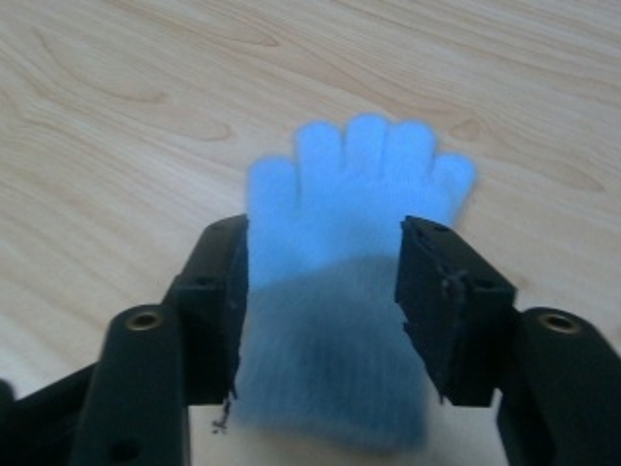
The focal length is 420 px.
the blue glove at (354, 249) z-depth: 149 millimeters
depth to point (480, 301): 74 millimeters
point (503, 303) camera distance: 74 millimeters
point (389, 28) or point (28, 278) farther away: Point (389, 28)
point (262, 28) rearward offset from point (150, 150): 42 millimeters
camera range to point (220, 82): 205 millimeters
